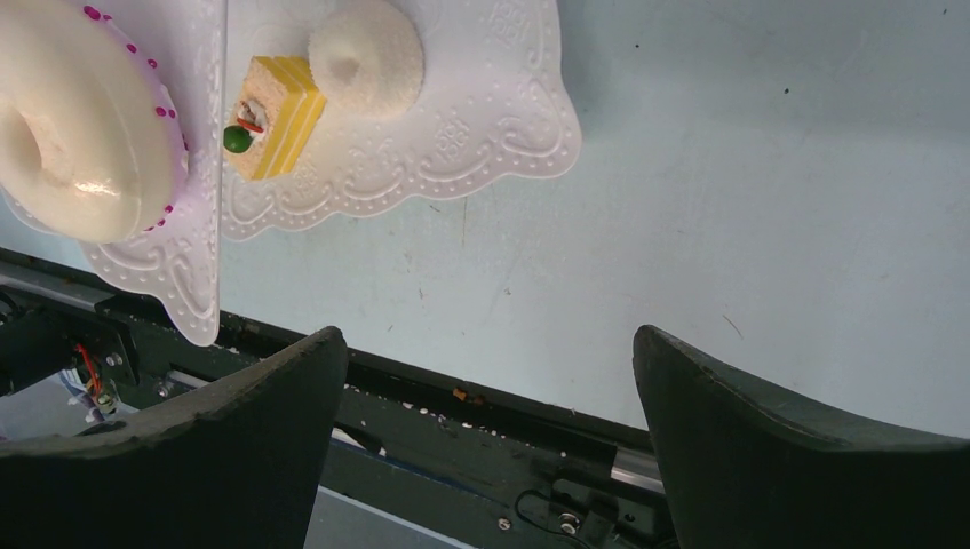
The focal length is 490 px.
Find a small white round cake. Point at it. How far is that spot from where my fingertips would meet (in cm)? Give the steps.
Where the fingertips would meet: at (486, 334), depth ≈ 14.9 cm
Small white round cake: at (365, 45), depth ≈ 22.9 cm
Ahead = object depth − fingertip depth = 22.9 − 14.9 = 8.0 cm
Right of the fingertips ≈ -5.7 cm
Down from the fingertips ≈ -12.6 cm
Total distance = √(ahead² + right² + down²) = √(8.0² + (-5.7)² + (-12.6)²) = 16.0 cm
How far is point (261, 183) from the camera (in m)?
0.311
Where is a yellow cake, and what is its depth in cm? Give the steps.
Position in the image: (280, 102)
Edges: (251, 179), (297, 57)
Size in the image = √((297 − 251)² + (179 − 57)²) = 130 px
Actual size ≈ 7.1 cm
Depth = focal length × actual size ÷ size in the image = 490 × 7.1 ÷ 130 = 26.8 cm
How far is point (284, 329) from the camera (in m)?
0.384
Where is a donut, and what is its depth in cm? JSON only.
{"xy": [92, 142], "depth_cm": 12.4}
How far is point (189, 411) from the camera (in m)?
0.083
